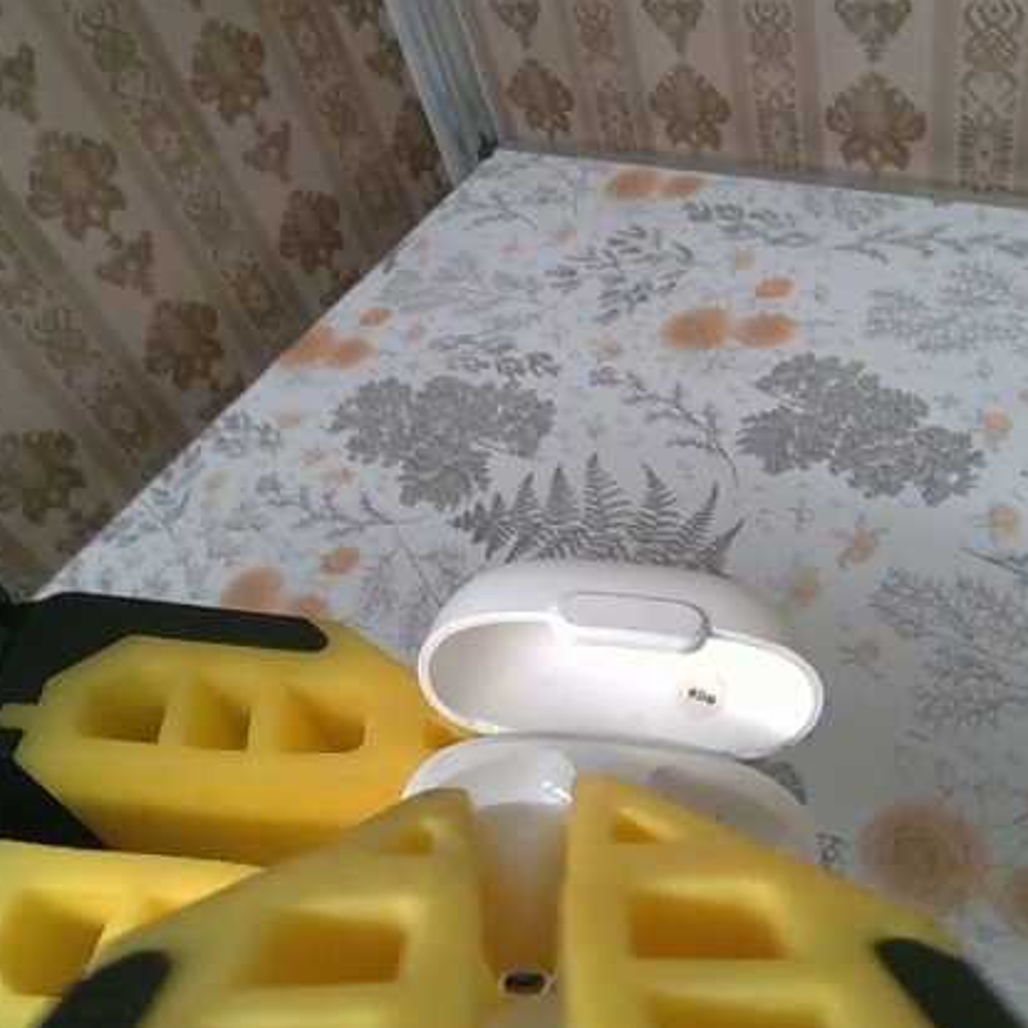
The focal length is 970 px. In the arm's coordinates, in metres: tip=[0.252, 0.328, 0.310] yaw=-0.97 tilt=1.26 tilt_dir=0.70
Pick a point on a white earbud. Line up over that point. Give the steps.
White earbud: pixel (536, 930)
Where the gripper would land: (524, 845)
Gap right in the picture ≈ 0.000 m
Gap up in the picture ≈ -0.006 m
Picture right, in the arm's axes = (cos(yaw), sin(yaw)) = (cos(-0.97), sin(-0.97)) = (0.565, -0.825)
Picture up, in the arm's axes = (-sin(yaw), cos(yaw)) = (0.825, 0.565)
Move = gap right × picture right + gap up × picture up = 0.000 × (0.565, -0.825) + (-0.006) × (0.825, 0.565) = (-0.005, -0.003) m
New position = tip + move = (0.252, 0.328) + (-0.005, -0.003) = (0.247, 0.325) m
Distance to move = √((-0.005)² + (-0.003)²) = 0.006 m
Lined up before the move (within 0.02 m)? 0.006 < 0.02, so yes
